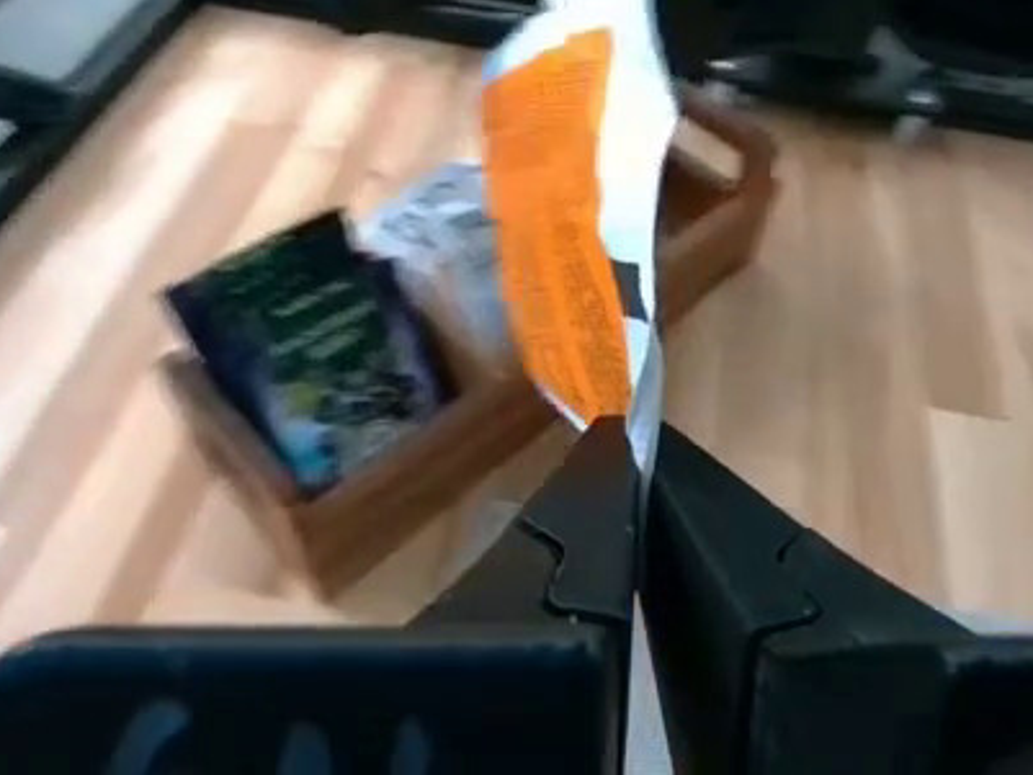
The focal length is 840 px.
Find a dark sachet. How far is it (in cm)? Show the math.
Position in the image: (302, 333)
Endpoints: (230, 400), (400, 294)
Size in pixels = √((400 - 230)² + (400 - 294)²) = 200 px
Actual size ≈ 6.5 cm
Depth = focal length × actual size / size in pixels = 840 × 6.5 / 200 = 27.3 cm
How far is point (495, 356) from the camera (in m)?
0.29
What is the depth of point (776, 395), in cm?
34.5
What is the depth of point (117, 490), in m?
0.30
